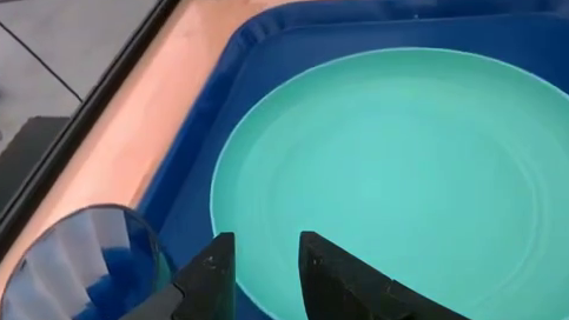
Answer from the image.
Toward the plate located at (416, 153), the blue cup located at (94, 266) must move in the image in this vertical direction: up.
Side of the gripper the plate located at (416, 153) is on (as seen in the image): right
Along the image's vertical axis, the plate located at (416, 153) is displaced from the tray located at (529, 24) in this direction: down.
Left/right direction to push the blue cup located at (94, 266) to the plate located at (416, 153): right.
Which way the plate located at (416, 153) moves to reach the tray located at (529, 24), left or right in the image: right.
